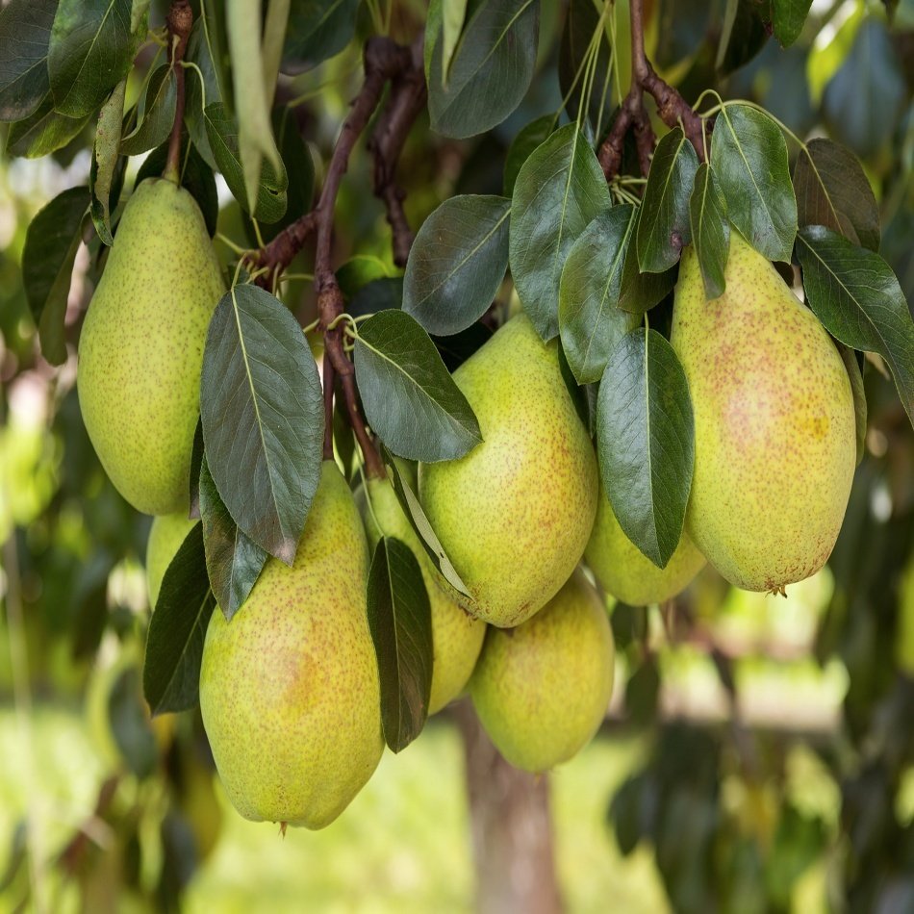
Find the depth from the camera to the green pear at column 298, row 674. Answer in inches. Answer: about 22.9 inches
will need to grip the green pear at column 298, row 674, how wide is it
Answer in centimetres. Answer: about 6.0 centimetres
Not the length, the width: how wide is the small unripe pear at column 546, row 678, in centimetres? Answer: about 5.2 centimetres
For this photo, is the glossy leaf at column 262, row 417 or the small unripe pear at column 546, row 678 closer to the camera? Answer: the glossy leaf
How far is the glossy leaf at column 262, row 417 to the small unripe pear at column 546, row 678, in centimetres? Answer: about 17.2 centimetres
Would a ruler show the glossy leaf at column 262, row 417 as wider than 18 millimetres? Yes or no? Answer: yes
